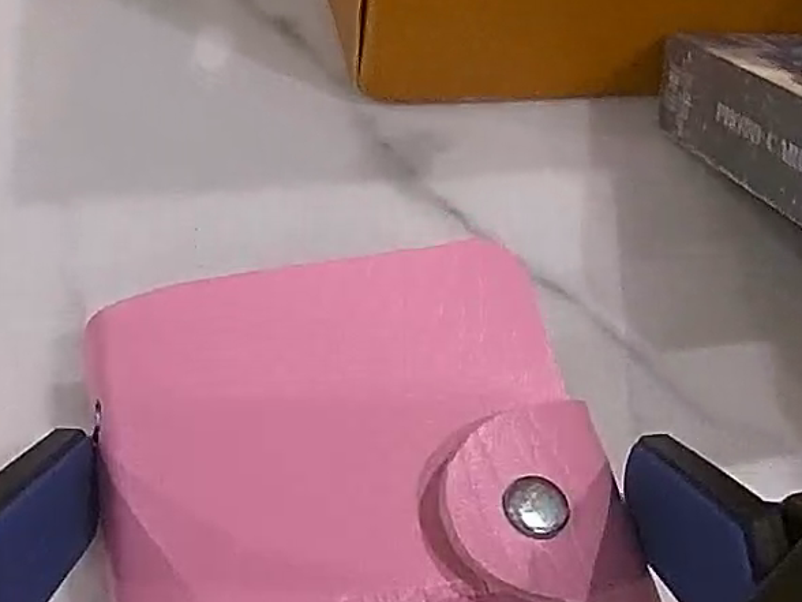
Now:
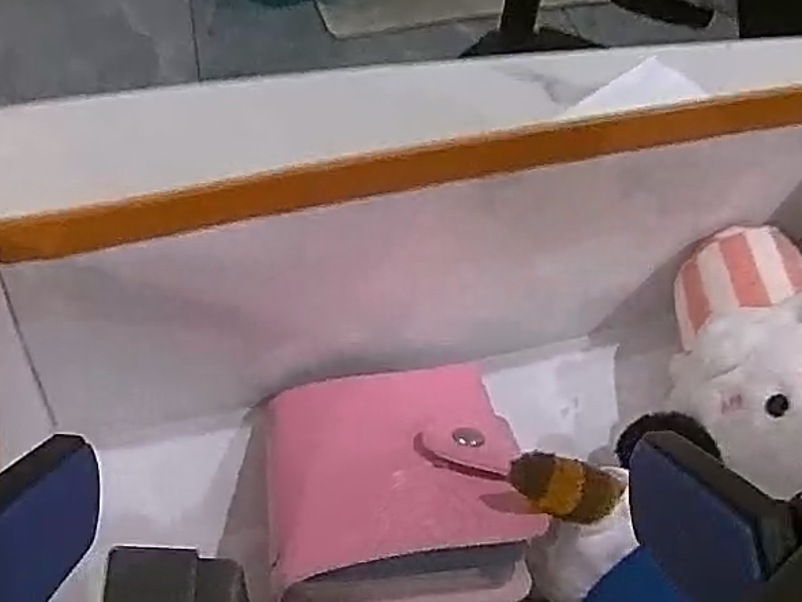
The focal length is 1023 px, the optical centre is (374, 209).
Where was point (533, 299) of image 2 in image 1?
out of view
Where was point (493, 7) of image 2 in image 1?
out of view
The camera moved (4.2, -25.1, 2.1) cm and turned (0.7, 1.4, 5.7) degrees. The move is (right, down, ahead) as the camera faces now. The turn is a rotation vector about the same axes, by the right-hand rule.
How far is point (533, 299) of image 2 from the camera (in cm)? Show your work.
Match in image 1: out of view, so can't triangulate
Estimated depth ≈ 34.7 cm
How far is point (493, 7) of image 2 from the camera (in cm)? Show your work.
Match in image 1: out of view, so can't triangulate
Estimated depth ≈ 174.4 cm
